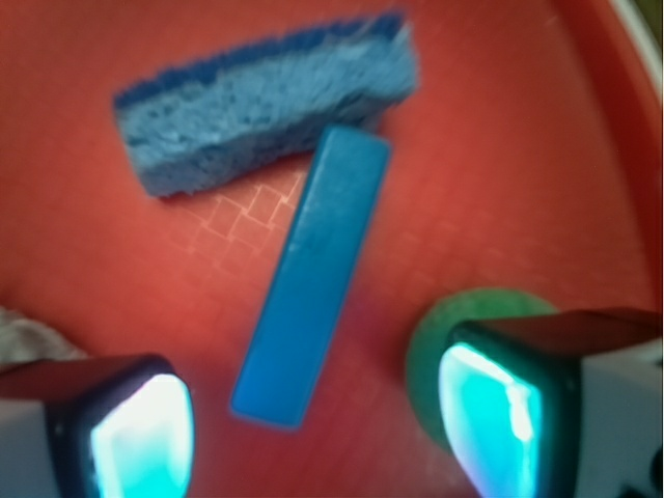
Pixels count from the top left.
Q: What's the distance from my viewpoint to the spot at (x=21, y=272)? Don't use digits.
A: One hundred two millimetres.
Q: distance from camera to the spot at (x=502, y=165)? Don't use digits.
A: One hundred thirteen millimetres.
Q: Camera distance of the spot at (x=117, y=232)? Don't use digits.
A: One hundred five millimetres.
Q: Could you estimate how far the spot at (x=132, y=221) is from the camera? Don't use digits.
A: One hundred five millimetres.
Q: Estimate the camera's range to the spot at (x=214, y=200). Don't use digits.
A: One hundred seven millimetres.
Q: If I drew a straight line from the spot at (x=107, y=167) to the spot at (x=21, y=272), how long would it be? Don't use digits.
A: Forty-three millimetres.
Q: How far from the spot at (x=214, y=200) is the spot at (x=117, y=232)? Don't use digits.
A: Thirty-two millimetres.
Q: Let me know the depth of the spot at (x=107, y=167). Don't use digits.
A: One hundred five millimetres.
